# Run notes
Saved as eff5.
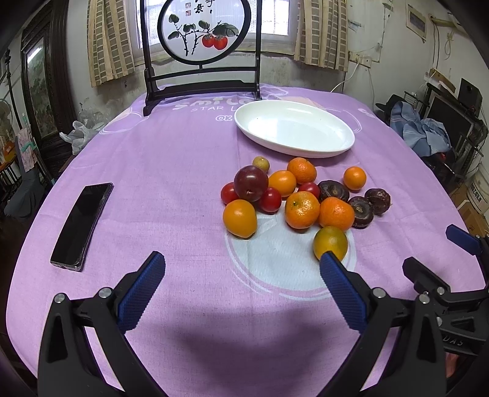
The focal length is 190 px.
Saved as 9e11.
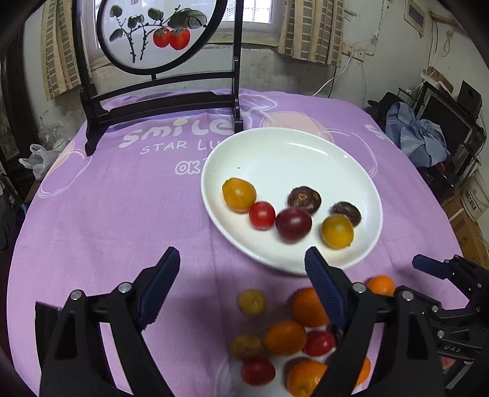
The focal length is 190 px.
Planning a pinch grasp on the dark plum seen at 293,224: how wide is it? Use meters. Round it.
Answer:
0.04
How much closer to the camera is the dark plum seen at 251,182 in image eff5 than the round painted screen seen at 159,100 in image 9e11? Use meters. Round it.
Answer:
0.14
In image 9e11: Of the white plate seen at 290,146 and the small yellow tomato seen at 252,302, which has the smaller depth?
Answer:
small yellow tomato
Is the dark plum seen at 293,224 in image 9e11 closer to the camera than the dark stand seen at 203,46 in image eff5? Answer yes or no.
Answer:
yes
